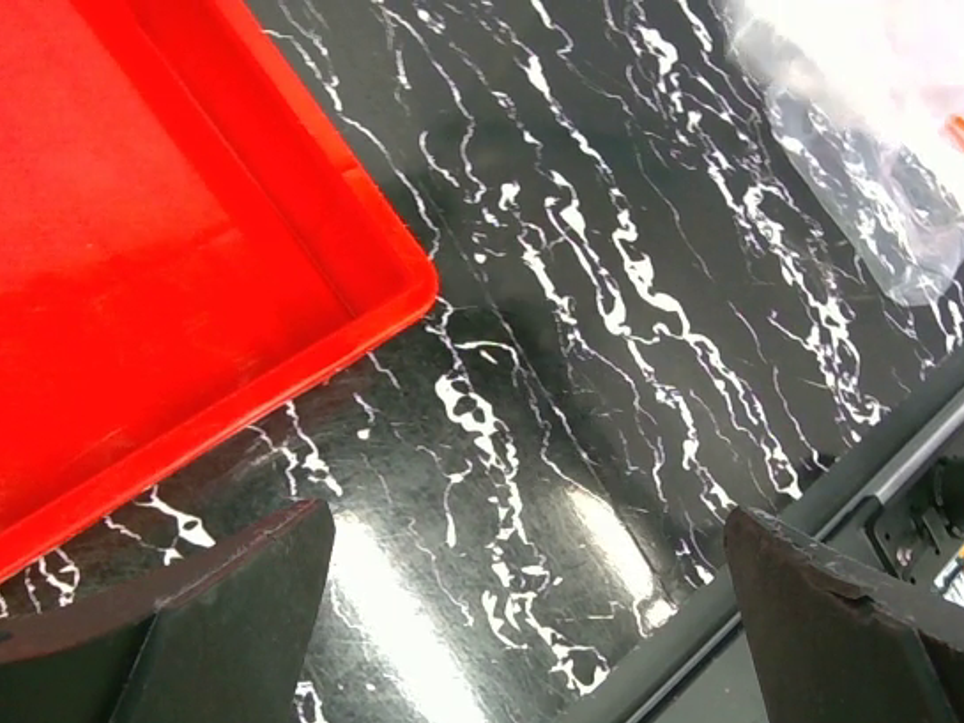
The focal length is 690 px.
How far is the red tray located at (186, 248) laterally from where the fingertips are? Measure in millimeters. Leave out the unit. Count left as positive.
Answer:
182
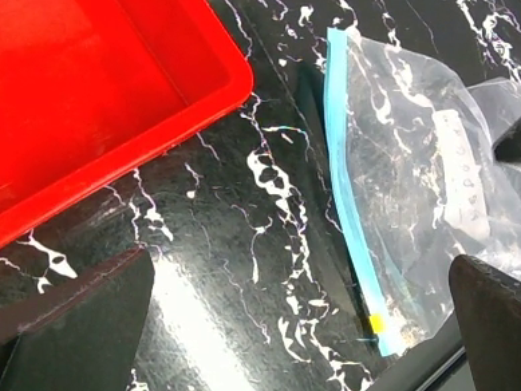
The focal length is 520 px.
How far is the red tray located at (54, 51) laterally from where the fingertips are? Measure in millimeters. Leave out the unit. Positive means left.
Answer:
171
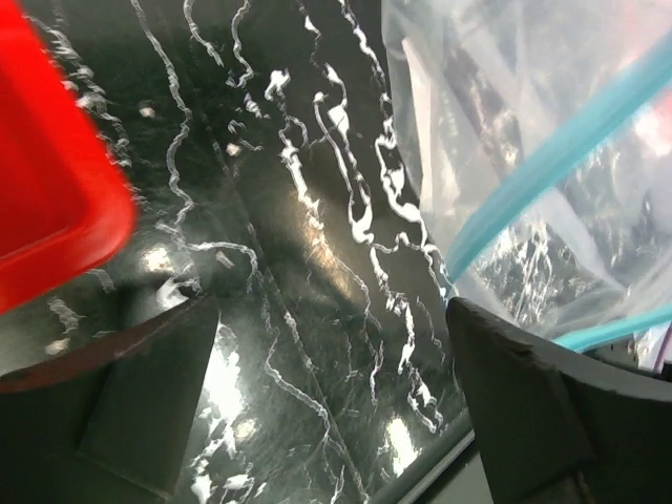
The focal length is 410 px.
How far is the red tray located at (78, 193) laterally from where the fingertips are? Measure in millimeters. Leave out the unit. Count left as positive.
Answer:
85
